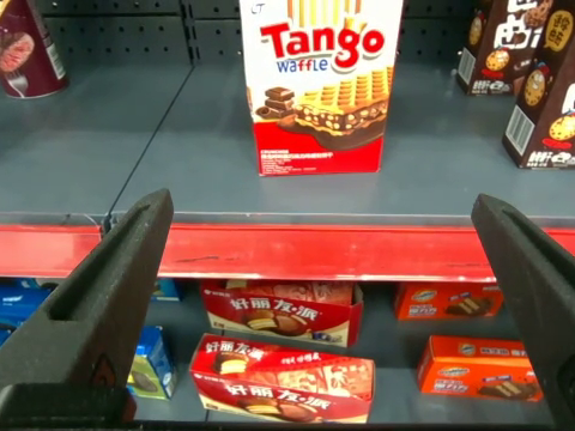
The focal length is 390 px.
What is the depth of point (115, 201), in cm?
30.9
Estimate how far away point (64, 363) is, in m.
0.065
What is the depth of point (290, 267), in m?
0.293
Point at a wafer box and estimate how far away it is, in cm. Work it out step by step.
Pixel: (324, 84)
Endpoints: (247, 88), (391, 88)
Span in pixels = 391 - 247 = 144 px
True span ≈ 10.9 cm
Distance = focal length × true span / span in pixels = 390 × 10.9 / 144 = 29.5 cm
